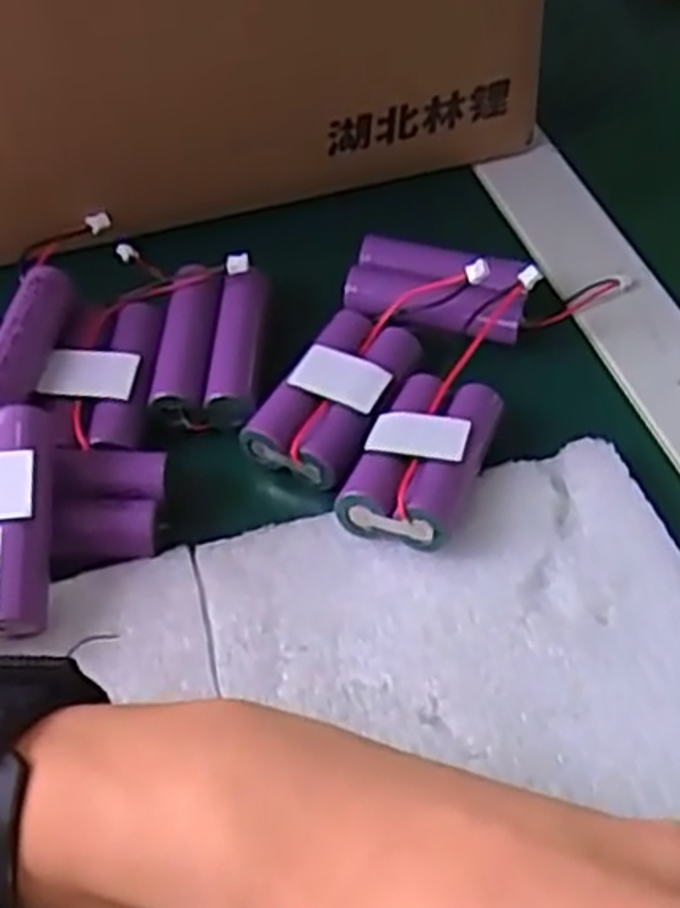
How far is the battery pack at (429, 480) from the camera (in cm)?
32.7
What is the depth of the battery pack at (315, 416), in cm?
35.1
